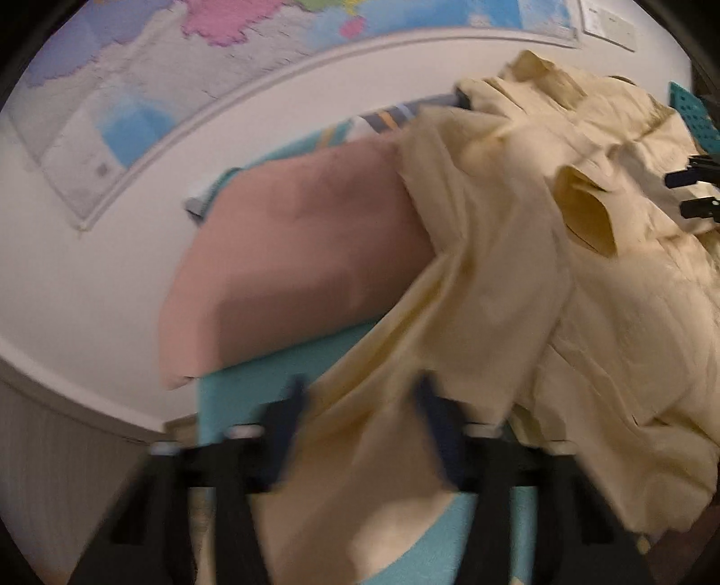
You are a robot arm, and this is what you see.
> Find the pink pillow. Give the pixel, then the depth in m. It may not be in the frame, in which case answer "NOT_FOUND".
293,251, 0.200 meters
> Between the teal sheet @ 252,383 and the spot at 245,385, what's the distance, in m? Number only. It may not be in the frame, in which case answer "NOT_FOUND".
0.007
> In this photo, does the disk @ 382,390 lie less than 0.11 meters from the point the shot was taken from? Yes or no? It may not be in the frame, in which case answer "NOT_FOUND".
NOT_FOUND
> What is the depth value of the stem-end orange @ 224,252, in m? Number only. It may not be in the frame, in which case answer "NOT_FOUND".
NOT_FOUND
